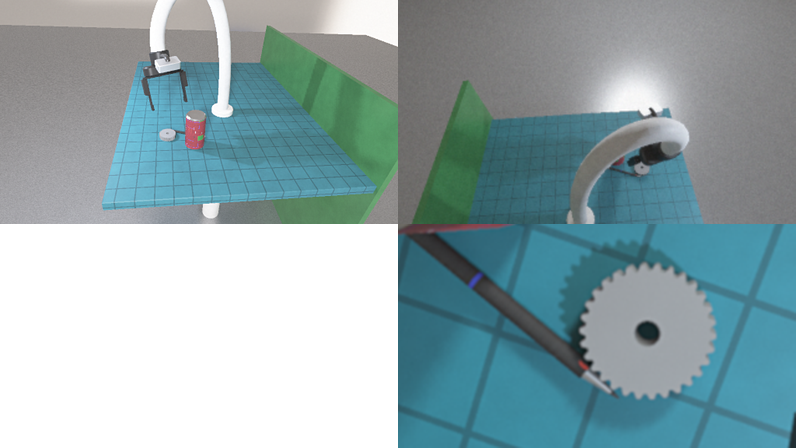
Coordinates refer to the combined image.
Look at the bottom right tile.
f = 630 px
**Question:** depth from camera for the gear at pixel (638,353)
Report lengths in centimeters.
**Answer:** about 26.9 cm

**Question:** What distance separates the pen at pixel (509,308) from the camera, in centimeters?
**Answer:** about 27.8 cm

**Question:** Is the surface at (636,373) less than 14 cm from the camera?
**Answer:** no

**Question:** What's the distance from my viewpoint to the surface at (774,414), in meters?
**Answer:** about 0.280 m

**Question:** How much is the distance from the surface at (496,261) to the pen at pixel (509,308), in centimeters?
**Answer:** about 2.3 cm

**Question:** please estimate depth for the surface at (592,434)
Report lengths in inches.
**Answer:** about 11.5 in

